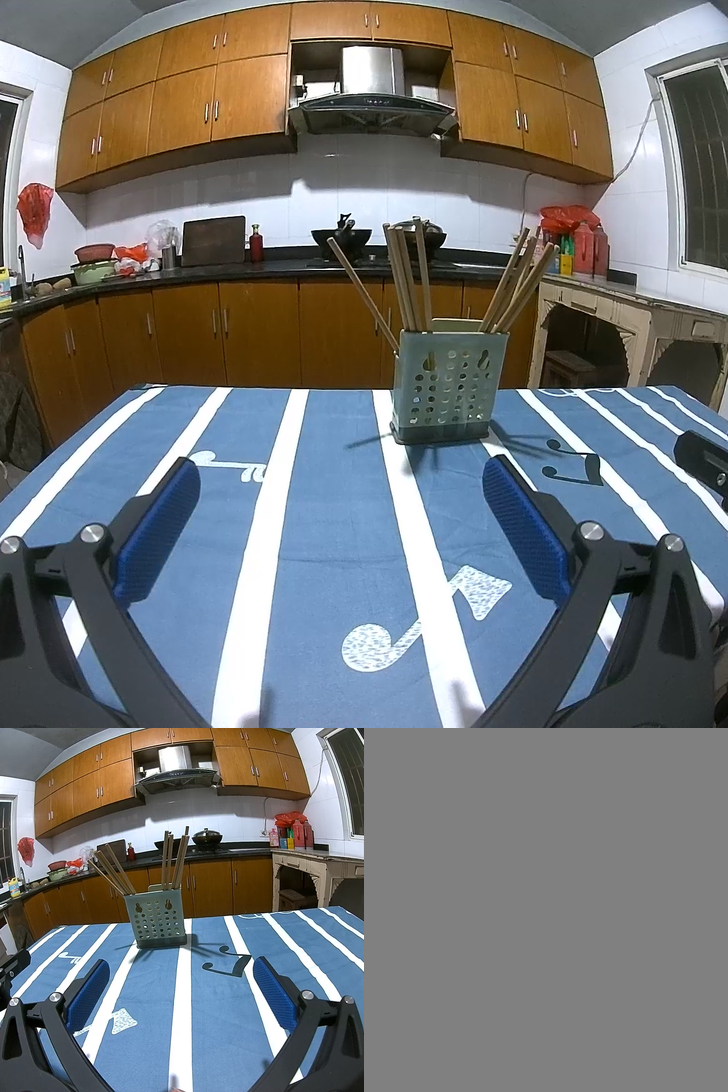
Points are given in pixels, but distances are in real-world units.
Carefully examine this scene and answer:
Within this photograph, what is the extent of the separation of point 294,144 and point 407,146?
0.69 m

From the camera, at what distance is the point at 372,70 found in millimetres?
1356

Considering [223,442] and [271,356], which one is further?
[271,356]

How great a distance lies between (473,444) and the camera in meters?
0.41

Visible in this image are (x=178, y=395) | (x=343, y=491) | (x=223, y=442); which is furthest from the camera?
(x=178, y=395)

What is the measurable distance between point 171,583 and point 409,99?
188.3 centimetres

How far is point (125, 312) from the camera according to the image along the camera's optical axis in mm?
1437

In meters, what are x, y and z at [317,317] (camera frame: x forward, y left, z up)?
(1.523, 0.208, 0.210)

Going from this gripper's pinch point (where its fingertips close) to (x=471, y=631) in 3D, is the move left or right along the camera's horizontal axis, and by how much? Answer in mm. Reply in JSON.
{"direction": "right", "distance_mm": 85}

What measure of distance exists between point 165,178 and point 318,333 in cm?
152.2

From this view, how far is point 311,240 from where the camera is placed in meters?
1.93

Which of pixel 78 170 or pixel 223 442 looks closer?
pixel 223 442

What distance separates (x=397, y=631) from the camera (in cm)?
17.9

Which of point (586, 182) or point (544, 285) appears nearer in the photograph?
point (544, 285)

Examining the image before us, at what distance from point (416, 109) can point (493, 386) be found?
5.239 feet

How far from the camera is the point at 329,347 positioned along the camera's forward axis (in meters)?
1.58

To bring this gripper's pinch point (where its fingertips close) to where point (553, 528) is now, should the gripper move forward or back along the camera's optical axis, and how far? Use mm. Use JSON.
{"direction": "back", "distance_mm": 56}

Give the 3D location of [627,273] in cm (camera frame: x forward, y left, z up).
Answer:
(159.7, -162.5, 54.5)

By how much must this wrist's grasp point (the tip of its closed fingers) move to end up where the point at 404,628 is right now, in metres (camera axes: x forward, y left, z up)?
(0.050, -0.039, -0.143)

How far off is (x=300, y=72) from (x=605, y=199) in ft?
6.95

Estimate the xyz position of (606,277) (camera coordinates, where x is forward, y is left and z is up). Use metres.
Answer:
(1.756, -1.568, 0.554)

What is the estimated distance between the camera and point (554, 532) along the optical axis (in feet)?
0.24

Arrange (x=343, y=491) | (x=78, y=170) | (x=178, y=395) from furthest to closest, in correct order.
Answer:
(x=78, y=170)
(x=178, y=395)
(x=343, y=491)

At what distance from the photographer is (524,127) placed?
4.687 ft

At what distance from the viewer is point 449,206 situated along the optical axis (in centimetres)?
191.1

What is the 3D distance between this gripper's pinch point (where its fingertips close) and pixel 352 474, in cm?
23.8

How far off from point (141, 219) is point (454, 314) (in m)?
2.03
